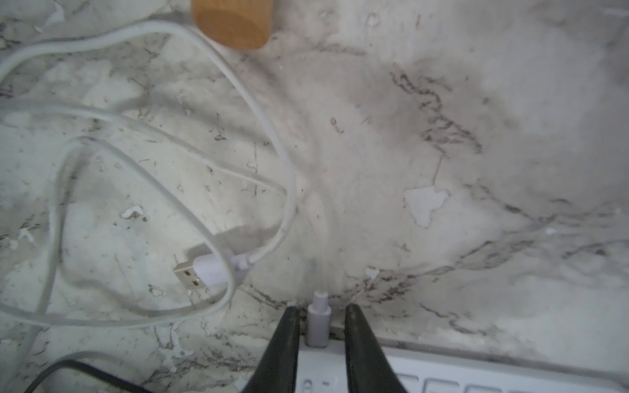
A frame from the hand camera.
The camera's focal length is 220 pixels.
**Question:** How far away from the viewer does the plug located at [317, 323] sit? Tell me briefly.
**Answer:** Close to 9.4 centimetres.

